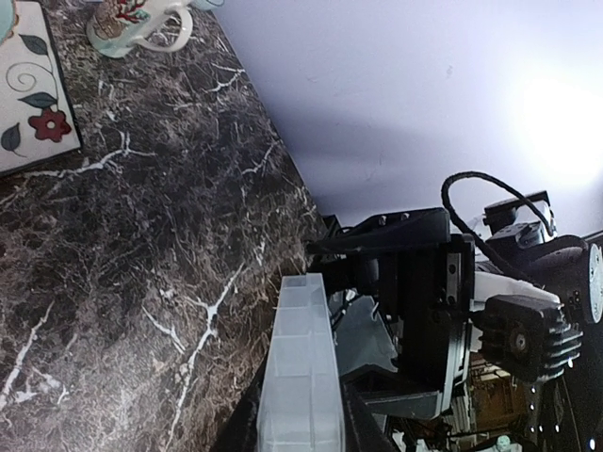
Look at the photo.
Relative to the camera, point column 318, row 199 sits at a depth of 816 millimetres.
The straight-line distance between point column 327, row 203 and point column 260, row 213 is 311 millimetres.
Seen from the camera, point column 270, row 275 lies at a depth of 511 millimetres.
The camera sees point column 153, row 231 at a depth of 341 millimetres.
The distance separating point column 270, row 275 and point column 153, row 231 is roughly 221 millimetres.
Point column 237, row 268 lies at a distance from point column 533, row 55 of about 724 millimetres.
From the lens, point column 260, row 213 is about 540 millimetres away.
